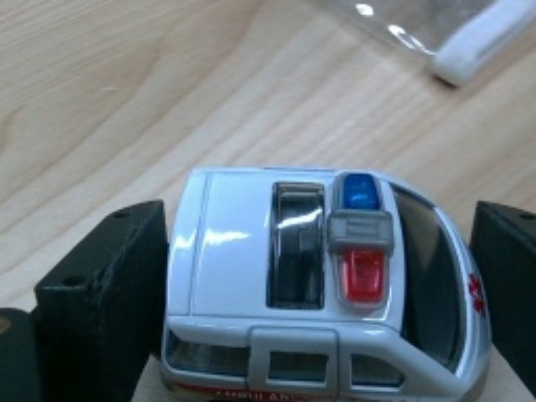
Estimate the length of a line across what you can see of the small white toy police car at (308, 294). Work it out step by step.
Real size ≈ 5.6 cm
Edge pixels: (168, 294), (482, 294)
Size in pixels = 482 - 168 = 314 px
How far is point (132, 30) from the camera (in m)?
0.151
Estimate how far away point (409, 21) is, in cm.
15.1
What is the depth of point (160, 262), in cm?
8.8
